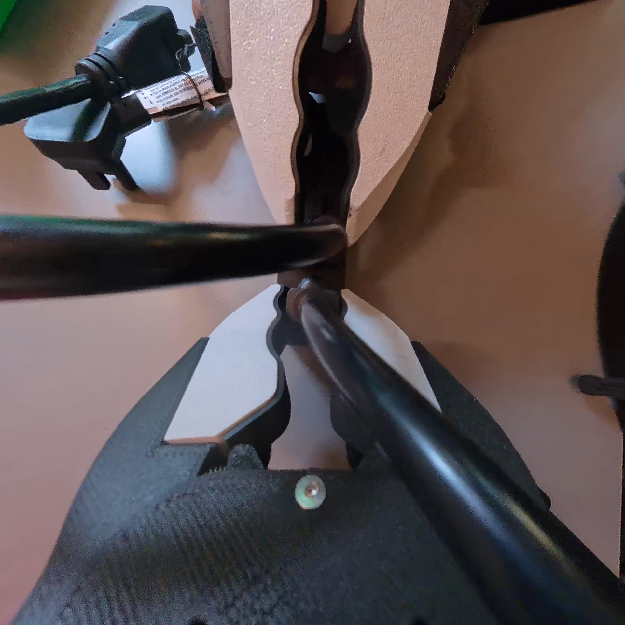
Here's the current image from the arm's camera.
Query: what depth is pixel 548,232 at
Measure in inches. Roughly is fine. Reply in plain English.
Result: About 7 in.
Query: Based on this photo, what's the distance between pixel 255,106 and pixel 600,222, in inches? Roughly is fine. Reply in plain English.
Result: 9 in
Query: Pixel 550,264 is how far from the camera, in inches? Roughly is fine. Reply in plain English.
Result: I'd say 7 in.
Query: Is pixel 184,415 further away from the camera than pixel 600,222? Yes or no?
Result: No.
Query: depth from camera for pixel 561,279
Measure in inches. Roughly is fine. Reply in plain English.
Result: 7 in or so.
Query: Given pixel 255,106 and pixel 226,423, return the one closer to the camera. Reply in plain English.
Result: Pixel 226,423 is in front.
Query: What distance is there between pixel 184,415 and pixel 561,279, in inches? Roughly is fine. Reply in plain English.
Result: approx 9 in
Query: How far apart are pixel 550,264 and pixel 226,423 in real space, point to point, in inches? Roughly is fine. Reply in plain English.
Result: Straight line: 9 in.
